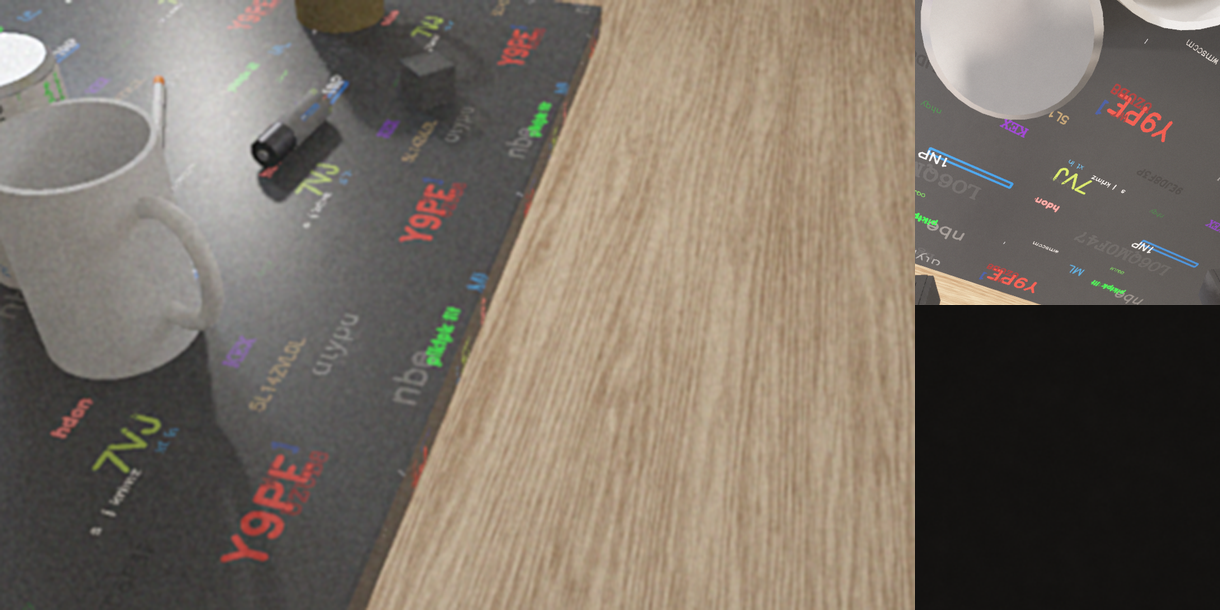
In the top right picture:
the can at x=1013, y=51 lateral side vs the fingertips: left
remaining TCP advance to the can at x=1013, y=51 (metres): 0.056
